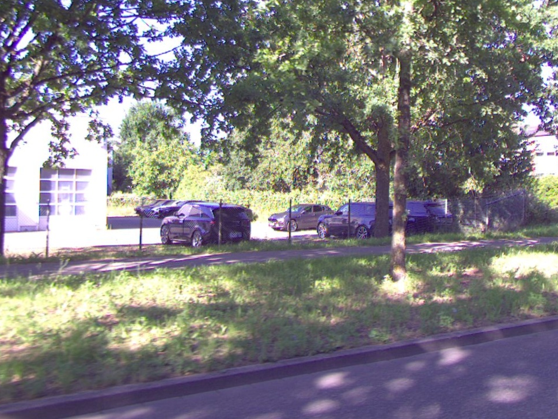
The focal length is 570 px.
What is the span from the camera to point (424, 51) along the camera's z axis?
888 centimetres

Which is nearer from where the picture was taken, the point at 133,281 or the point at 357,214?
the point at 133,281

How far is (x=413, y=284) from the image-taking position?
8911 millimetres

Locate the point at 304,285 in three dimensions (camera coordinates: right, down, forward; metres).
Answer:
(0.39, 1.09, 8.67)

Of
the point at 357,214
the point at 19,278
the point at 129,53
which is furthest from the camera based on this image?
the point at 357,214

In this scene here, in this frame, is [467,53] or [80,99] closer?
[467,53]

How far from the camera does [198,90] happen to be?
14.3 meters

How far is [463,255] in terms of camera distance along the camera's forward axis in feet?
39.8

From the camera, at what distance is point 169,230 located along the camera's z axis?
18.8 metres

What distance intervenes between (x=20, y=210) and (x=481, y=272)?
27.3 meters

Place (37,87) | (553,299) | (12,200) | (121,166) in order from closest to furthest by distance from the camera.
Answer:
(553,299)
(37,87)
(12,200)
(121,166)

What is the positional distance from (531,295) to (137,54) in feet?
35.1

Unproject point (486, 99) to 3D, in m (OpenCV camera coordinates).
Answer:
(3.61, -1.82, 9.75)

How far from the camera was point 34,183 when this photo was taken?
31343 millimetres

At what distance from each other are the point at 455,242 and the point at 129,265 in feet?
30.2

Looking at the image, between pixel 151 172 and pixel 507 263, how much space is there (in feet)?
175

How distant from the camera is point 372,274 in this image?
9360 millimetres

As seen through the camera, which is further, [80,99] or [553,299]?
[80,99]

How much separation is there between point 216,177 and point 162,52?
41685mm

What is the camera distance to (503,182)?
29781 mm

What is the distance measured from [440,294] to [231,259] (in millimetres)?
4919

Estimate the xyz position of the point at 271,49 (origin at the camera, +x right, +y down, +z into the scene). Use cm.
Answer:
(-13, -250, 916)

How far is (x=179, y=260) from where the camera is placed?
11320 mm
